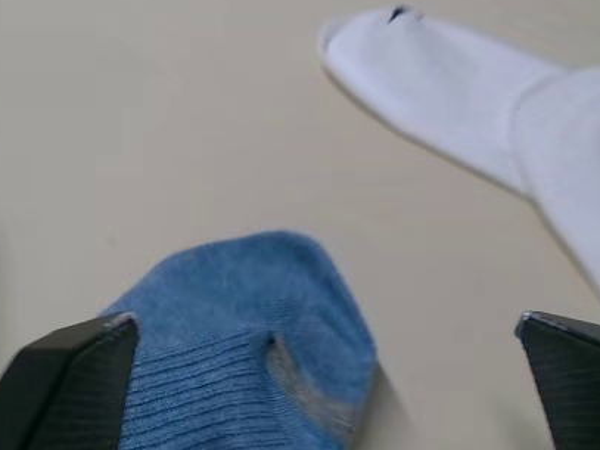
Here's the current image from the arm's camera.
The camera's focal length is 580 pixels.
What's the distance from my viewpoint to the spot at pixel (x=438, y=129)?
24cm.
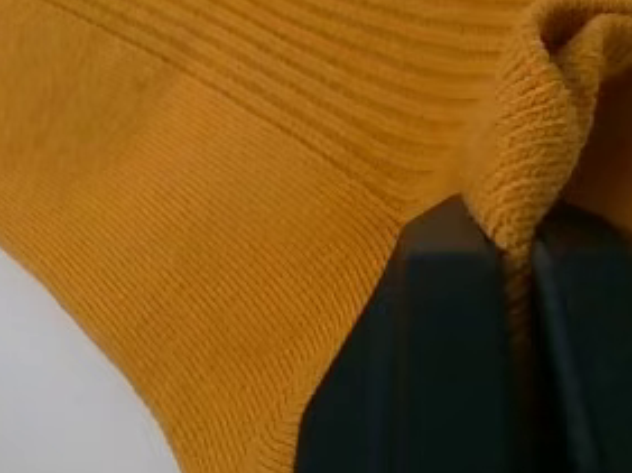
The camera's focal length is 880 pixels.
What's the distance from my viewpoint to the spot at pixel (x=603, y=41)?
9cm.
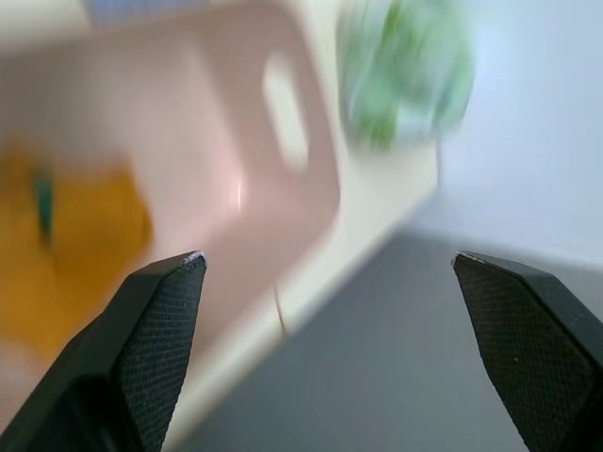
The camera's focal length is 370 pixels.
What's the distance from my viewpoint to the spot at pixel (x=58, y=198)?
18cm.
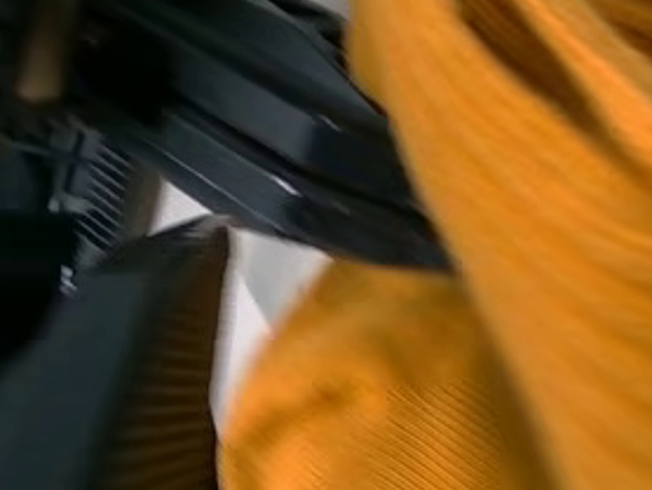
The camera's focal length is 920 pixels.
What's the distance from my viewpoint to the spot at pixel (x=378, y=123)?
10cm.
